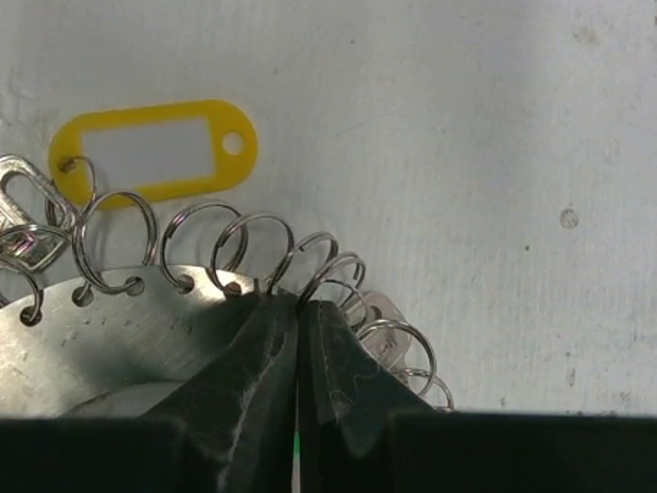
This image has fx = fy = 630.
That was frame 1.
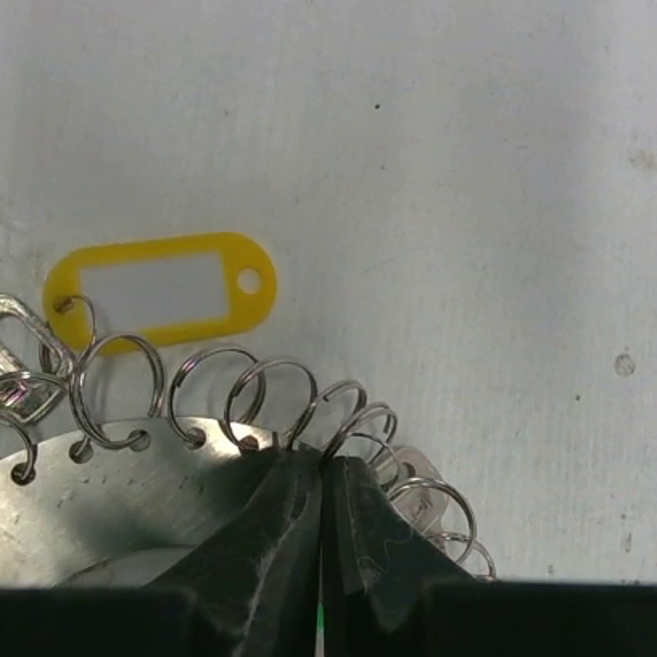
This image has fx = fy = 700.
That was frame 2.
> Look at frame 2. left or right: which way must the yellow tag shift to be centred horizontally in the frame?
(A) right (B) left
A
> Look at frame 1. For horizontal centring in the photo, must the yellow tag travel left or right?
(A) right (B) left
A
